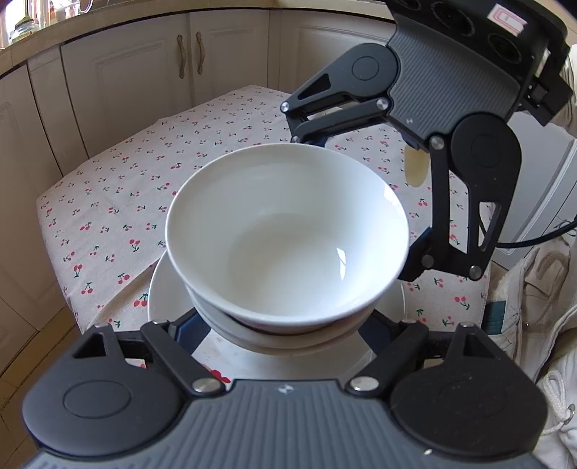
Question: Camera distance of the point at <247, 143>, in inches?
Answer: Approximately 15.1 in.

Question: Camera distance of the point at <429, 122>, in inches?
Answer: Approximately 4.6 in.

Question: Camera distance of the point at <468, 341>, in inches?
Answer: Approximately 3.1 in.

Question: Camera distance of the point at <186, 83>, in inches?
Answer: Approximately 26.4 in.

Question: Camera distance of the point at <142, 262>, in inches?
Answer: Approximately 9.2 in.

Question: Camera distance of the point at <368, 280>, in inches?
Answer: Approximately 4.8 in.

